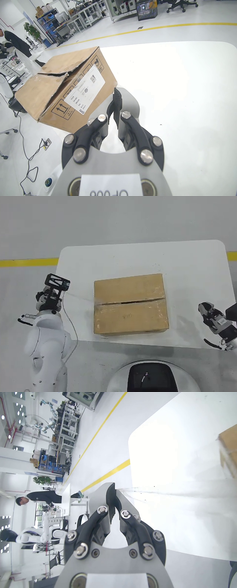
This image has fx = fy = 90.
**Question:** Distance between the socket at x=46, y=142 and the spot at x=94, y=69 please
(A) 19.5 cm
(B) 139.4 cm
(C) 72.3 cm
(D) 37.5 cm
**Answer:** B

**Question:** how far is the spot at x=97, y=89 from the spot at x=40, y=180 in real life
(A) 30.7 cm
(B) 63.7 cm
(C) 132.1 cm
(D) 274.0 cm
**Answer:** C

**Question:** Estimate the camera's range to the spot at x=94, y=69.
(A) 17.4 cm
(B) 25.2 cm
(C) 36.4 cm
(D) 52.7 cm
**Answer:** B

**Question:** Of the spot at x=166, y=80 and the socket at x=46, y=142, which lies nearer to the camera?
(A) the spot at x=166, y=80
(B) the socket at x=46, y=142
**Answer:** A

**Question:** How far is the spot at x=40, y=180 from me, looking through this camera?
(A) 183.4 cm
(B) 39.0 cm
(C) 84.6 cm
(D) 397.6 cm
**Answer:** C

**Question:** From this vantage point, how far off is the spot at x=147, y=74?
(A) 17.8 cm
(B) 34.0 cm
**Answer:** B

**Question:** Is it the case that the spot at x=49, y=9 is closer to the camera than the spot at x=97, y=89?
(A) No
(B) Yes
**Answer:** A

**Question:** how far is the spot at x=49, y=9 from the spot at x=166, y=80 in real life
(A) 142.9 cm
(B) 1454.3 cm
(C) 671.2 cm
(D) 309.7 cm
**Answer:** C

